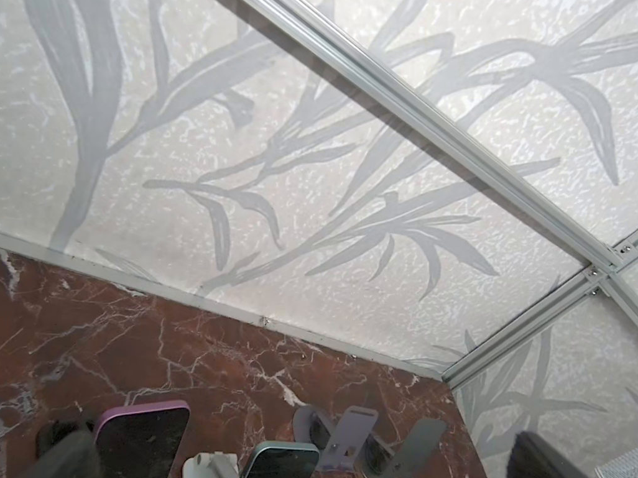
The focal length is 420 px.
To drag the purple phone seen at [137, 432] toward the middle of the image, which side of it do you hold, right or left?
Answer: Right.
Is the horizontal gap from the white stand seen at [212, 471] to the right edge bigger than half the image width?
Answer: Yes.
